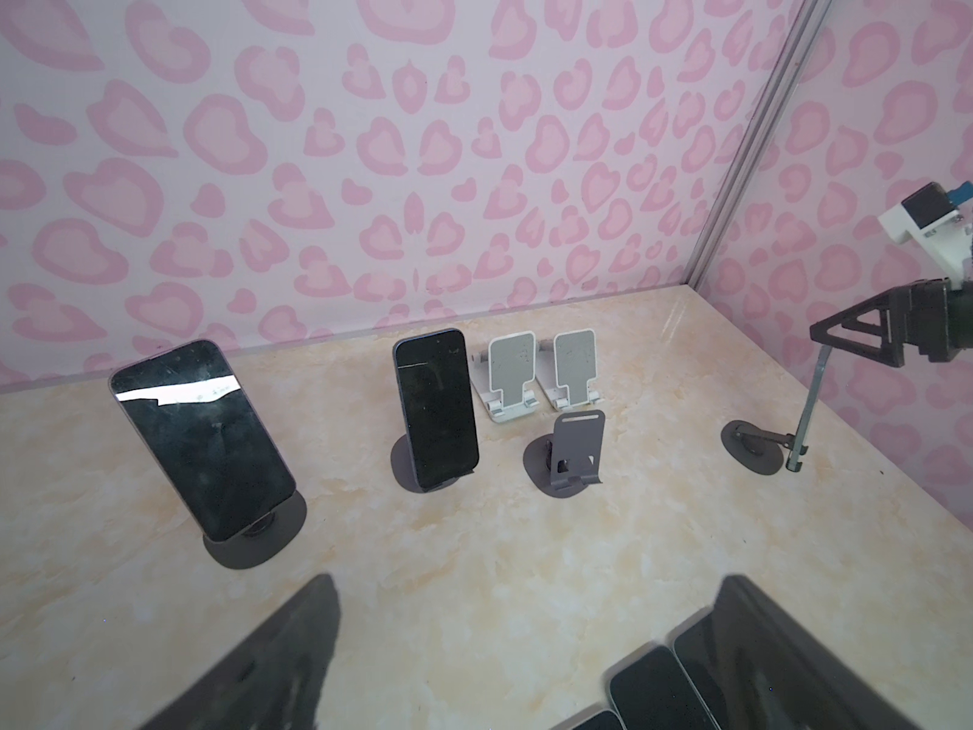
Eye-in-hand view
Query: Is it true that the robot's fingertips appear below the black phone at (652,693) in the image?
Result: No
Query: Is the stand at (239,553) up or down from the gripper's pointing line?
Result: Down
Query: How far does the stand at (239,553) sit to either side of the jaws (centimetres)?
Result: Left 25.9cm
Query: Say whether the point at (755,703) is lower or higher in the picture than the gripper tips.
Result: Lower
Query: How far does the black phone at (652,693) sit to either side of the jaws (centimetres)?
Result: Right 11.0cm
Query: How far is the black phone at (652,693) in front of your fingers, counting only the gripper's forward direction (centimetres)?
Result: 13.1cm
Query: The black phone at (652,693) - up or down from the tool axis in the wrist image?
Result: Down
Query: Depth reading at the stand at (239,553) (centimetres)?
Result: 37.6cm
